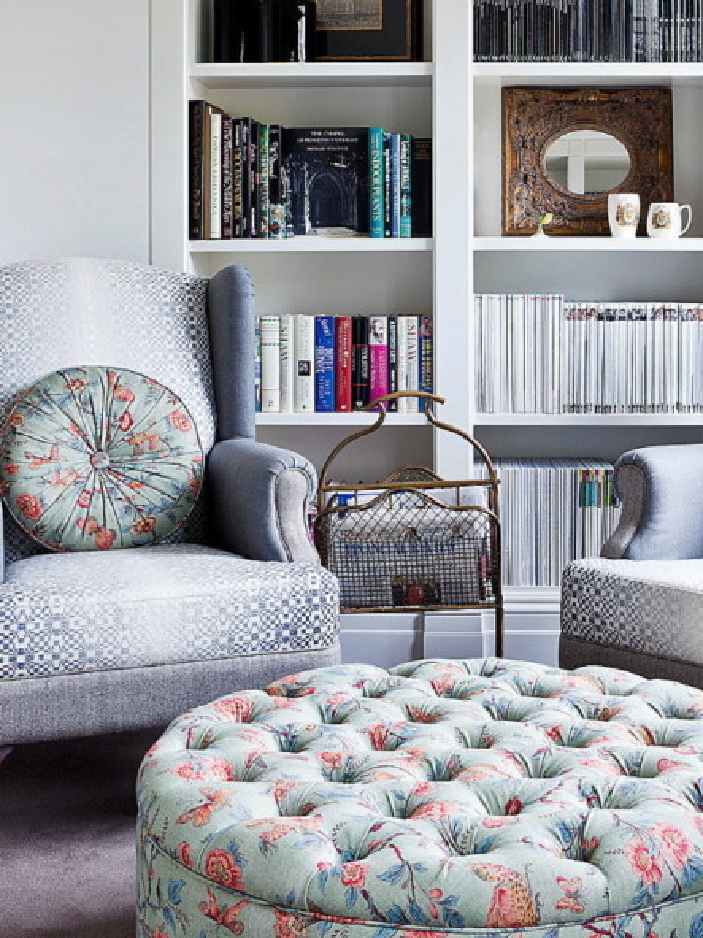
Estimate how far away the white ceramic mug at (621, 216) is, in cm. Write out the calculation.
Opposite edges: (623, 192), (623, 239)
Physical size: about 11.5 cm
Size in pixels = 239 - 192 = 47 px
Focal length: about 1340 px
Distance = focal length * physical size / size in pixels = 1340 * 11.5 / 47 = 327.9 cm
